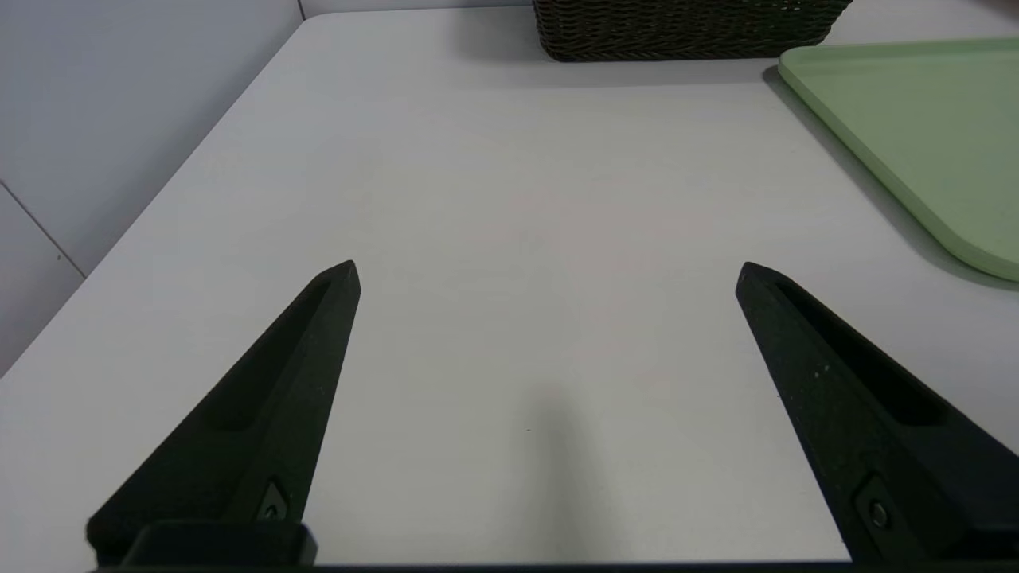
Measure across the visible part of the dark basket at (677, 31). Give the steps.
True size ~ 23.9 cm
Opposite edges: (537, 31), (829, 31)
Size in pixels = 829 - 537 = 292 px
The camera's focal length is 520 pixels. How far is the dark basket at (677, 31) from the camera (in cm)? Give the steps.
Depth = focal length * true size / size in pixels = 520 * 23.9 / 292 = 42.6 cm
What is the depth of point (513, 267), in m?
0.260
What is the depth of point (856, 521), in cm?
8.1
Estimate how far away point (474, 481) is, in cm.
18.2
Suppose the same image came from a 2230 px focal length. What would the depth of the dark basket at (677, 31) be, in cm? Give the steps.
Depth = focal length * true size / size in pixels = 2230 * 23.9 / 292 = 182.5 cm
